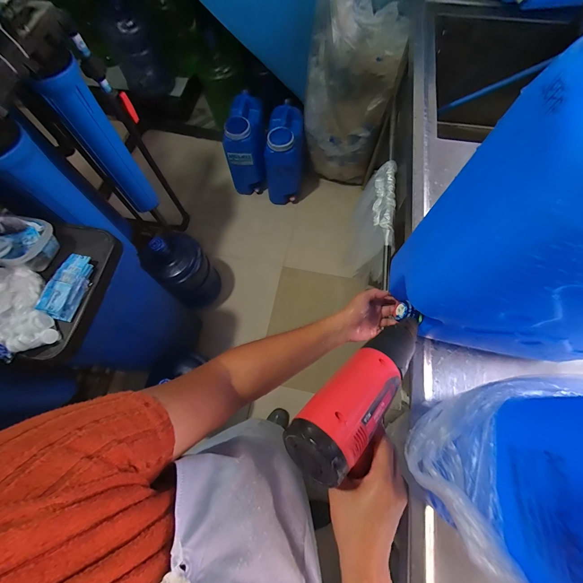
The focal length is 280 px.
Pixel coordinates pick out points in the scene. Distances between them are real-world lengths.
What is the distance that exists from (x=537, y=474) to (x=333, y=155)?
1.499m

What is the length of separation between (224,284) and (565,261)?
54.29 inches

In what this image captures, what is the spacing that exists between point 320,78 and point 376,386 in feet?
4.575

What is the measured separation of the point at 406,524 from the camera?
0.430 metres

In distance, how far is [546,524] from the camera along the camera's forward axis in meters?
0.222

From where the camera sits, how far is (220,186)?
1.752m

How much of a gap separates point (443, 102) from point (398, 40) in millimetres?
320

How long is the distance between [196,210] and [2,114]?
3.792 feet

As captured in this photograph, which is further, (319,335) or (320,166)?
(320,166)

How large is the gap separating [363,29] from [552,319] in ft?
4.101

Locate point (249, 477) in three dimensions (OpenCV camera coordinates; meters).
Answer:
(-0.045, 0.197, 0.301)

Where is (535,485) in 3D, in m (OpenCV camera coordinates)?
(0.202, 0.160, 0.235)

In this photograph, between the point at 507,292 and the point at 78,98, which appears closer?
the point at 507,292

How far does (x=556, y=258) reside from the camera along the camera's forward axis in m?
0.225

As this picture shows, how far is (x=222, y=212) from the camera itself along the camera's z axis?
1.739 metres

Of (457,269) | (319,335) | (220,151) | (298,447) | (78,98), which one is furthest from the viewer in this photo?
(220,151)

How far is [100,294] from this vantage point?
0.653 meters

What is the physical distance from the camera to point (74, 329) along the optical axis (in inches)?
24.74

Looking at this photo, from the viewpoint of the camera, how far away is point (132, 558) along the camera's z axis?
0.576ft

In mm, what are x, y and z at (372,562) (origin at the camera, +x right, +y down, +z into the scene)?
(78, 261, 275)

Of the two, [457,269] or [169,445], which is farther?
[457,269]

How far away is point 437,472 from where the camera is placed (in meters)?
0.322

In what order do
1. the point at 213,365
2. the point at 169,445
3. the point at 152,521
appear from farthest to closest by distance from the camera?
1. the point at 213,365
2. the point at 169,445
3. the point at 152,521
